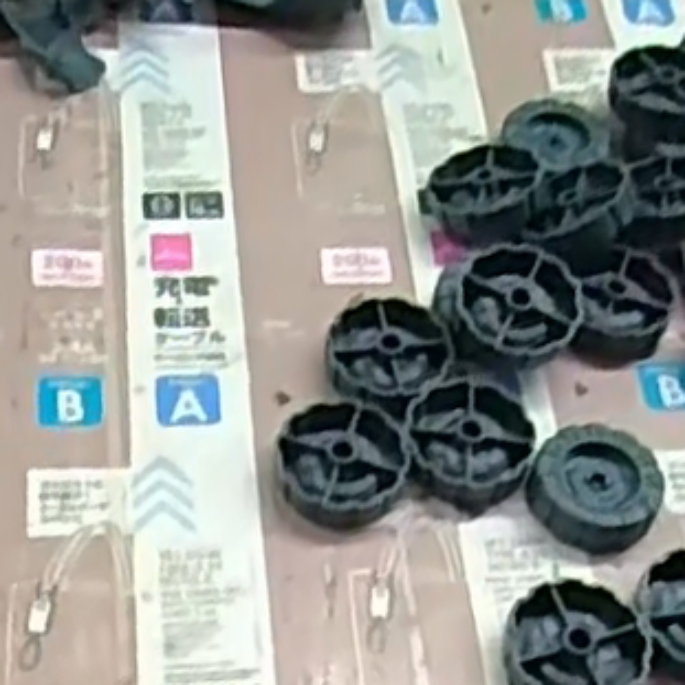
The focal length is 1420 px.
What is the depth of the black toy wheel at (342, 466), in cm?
42.1
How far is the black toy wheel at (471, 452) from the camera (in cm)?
42.8
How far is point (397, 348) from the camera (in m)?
0.45
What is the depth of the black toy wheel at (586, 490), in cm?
42.2
